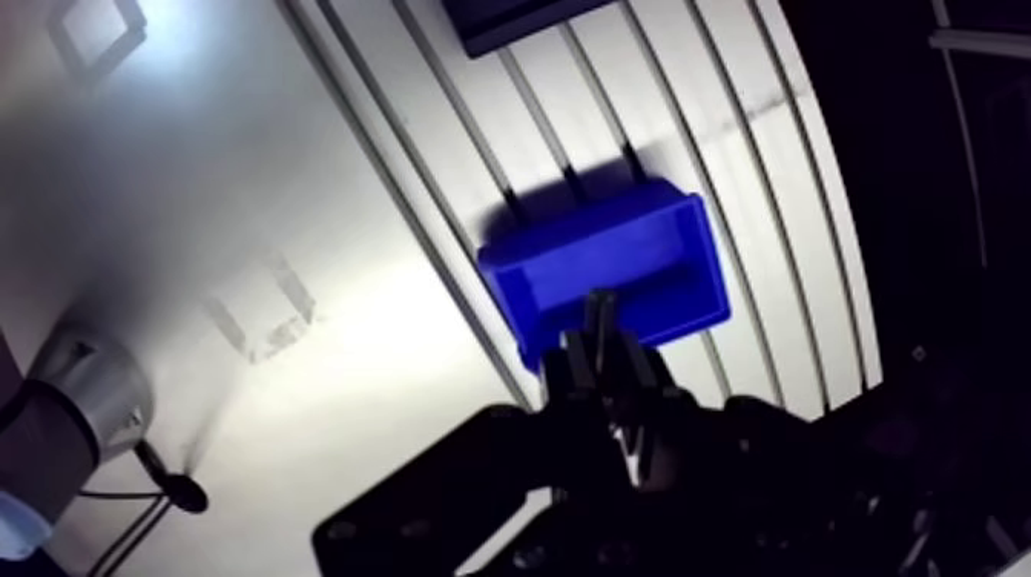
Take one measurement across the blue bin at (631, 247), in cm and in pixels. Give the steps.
Actual size: about 16.9 cm
Opposite edges: (504, 315), (713, 242)
Apparent size = sqrt((713 - 504)^2 + (315 - 242)^2) = 221 px
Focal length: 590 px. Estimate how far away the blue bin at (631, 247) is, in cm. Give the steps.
Distance from the camera = focal length * actual size / apparent size = 590 * 16.9 / 221 = 45.1 cm
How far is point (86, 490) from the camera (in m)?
0.573
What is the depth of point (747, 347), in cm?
51.3
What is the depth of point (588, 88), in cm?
42.8
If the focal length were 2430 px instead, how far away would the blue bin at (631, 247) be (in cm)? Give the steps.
Distance from the camera = focal length * actual size / apparent size = 2430 * 16.9 / 221 = 185.8 cm
